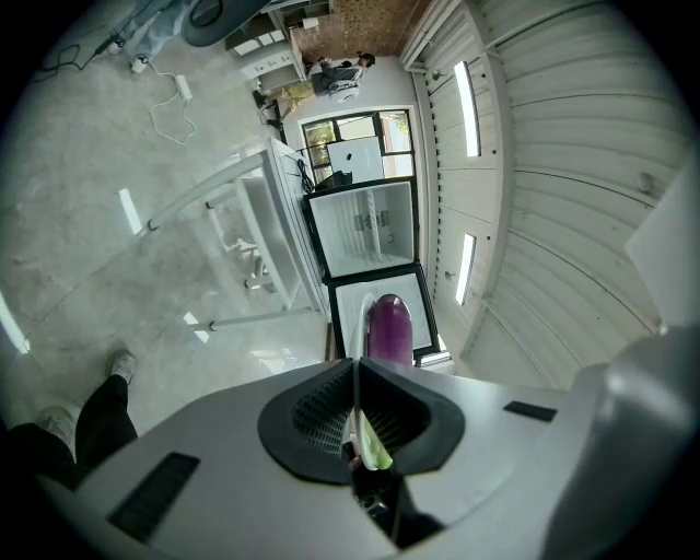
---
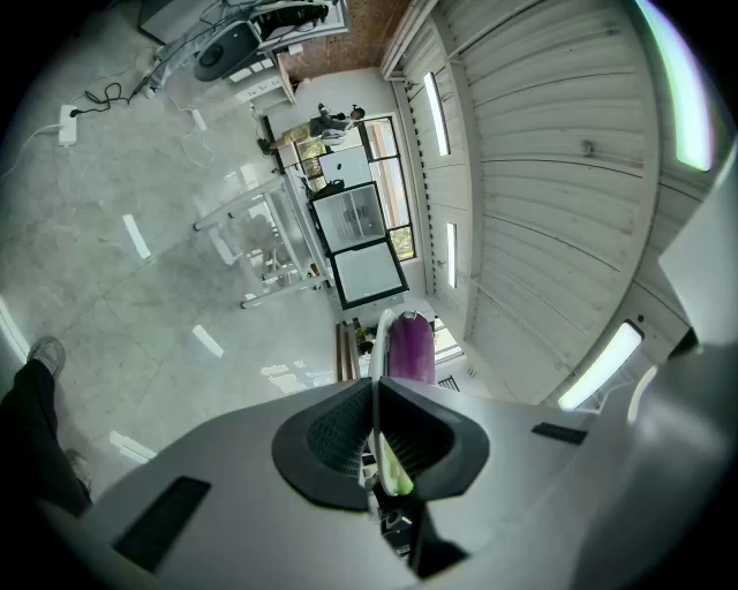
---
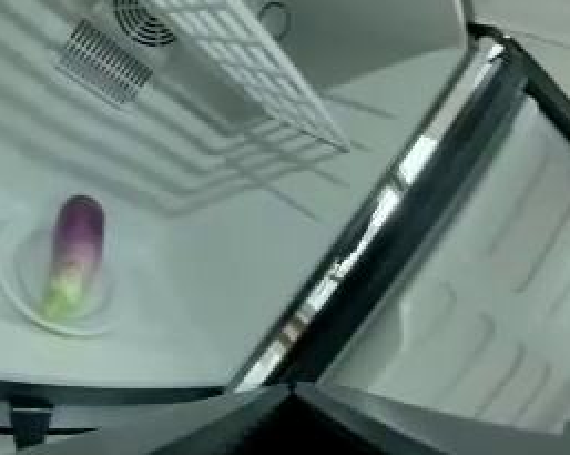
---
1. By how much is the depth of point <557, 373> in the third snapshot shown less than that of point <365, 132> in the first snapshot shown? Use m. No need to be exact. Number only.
2.4
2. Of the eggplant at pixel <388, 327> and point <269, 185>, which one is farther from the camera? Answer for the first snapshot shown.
point <269, 185>
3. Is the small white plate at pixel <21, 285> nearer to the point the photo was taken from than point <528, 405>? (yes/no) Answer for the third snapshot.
Yes
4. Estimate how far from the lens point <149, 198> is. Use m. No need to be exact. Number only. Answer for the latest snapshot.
0.4
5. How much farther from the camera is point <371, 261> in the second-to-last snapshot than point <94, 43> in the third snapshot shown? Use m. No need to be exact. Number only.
0.9
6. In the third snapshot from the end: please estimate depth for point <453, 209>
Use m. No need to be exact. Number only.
2.8
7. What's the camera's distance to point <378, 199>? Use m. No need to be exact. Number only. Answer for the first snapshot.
0.8
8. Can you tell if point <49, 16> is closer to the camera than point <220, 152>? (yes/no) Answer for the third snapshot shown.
Yes
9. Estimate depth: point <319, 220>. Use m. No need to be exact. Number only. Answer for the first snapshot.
0.7
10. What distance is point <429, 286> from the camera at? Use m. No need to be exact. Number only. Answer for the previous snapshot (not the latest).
5.0
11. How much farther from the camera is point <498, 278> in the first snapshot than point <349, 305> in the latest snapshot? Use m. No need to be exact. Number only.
1.7
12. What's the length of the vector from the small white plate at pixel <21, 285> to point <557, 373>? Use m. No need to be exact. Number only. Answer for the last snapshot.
0.6
